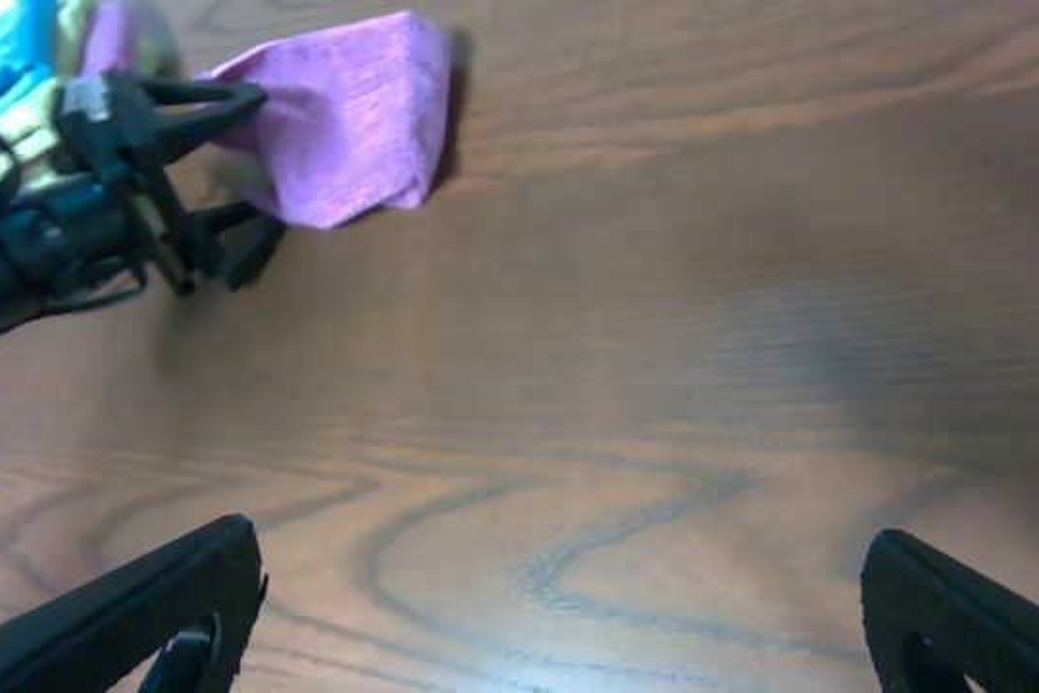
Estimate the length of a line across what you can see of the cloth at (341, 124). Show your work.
Real size ≈ 14.1 cm
Edges: (235, 149), (445, 101)
Size in pixels = √((445 - 235)² + (149 - 101)²) = 215 px
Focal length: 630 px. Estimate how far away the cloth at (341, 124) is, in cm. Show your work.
Distance = focal length × real size / size in pixels = 630 × 14.1 / 215 = 41.3 cm
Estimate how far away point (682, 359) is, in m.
0.299
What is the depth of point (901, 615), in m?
0.083
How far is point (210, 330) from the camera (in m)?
0.423
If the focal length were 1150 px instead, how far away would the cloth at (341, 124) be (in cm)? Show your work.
Distance = focal length × real size / size in pixels = 1150 × 14.1 / 215 = 75.4 cm
